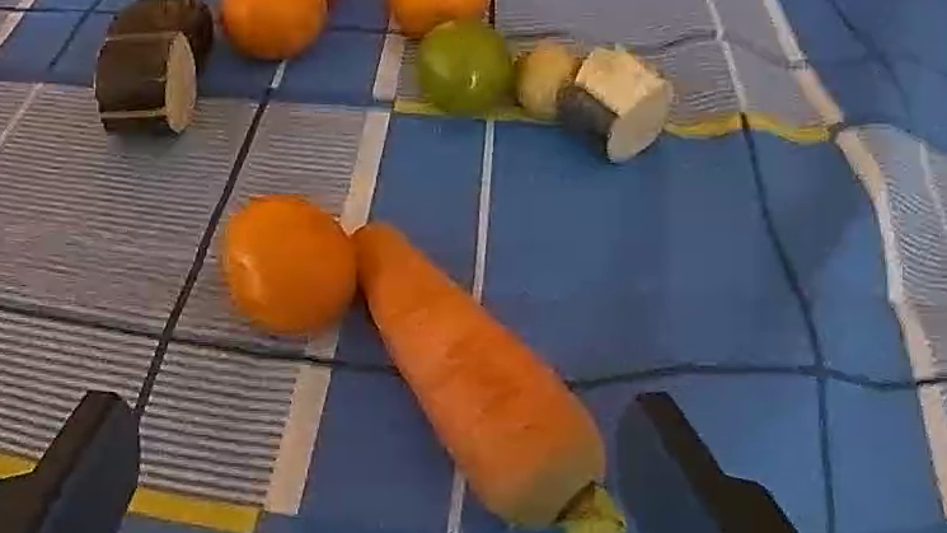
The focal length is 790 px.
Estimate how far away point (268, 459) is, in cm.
17.4
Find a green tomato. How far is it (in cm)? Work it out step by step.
Location: (465, 64)
Edge pixels: (418, 67), (512, 67)
Apparent size = 512 - 418 = 94 px
Physical size ≈ 3.1 cm
Depth = focal length · physical size / apparent size = 790 · 3.1 / 94 = 26.1 cm
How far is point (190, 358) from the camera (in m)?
0.195
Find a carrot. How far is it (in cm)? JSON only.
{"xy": [507, 420], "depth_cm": 15.3}
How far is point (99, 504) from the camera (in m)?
0.093
